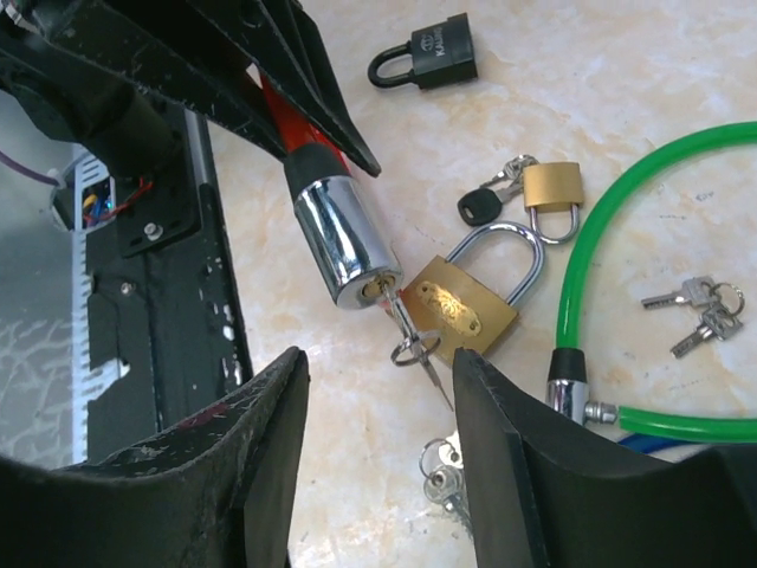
The span of the black padlock at (441, 50) along its longest direction is three inches.
Side to side, the width of the black padlock at (441, 50) is about two inches.
The vector from the key at (696, 292) to the brass padlock at (452, 304) has a length of five inches.
